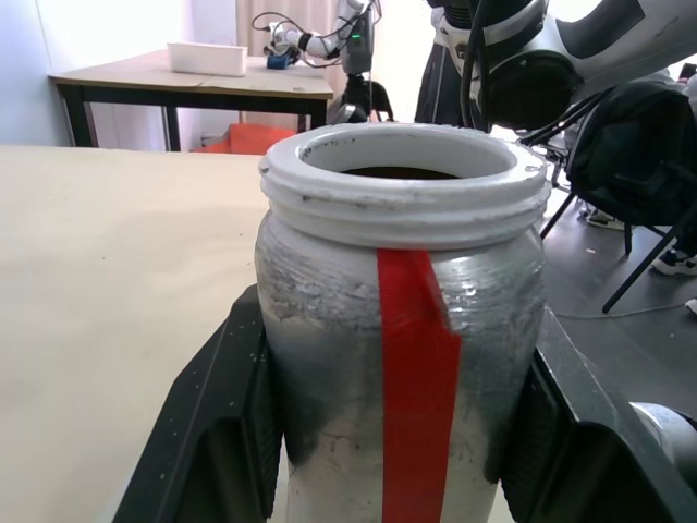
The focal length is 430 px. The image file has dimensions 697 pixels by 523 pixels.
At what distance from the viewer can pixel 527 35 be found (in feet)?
0.976

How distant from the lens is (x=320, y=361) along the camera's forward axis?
6.1 cm

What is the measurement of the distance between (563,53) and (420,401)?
32.8 cm

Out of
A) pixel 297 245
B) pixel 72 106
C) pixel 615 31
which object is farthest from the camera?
pixel 72 106

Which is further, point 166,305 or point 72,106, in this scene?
point 72,106

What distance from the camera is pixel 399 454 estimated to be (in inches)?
2.50

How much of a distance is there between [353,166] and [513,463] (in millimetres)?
57

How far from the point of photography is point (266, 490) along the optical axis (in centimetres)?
6.8

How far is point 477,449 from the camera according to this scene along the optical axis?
6.5 centimetres

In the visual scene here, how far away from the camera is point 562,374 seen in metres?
0.062

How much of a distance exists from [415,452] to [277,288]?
0.032 metres

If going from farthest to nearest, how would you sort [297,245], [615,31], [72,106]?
1. [72,106]
2. [615,31]
3. [297,245]

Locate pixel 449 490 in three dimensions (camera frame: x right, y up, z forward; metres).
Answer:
(0.015, -0.036, 0.067)

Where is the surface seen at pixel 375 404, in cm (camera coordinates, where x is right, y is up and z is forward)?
(0.3, -2.0, 6.0)

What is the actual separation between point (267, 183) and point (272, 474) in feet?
0.160

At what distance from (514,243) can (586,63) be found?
31.6cm

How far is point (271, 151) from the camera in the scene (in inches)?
2.66

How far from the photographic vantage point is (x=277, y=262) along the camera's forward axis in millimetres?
62

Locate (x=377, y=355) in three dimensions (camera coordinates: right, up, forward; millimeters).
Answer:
(3, -13, 57)

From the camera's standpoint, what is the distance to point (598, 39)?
297 millimetres

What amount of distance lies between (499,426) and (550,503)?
0.012 m

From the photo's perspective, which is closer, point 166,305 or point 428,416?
point 428,416

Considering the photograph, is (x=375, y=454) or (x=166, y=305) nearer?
(x=375, y=454)
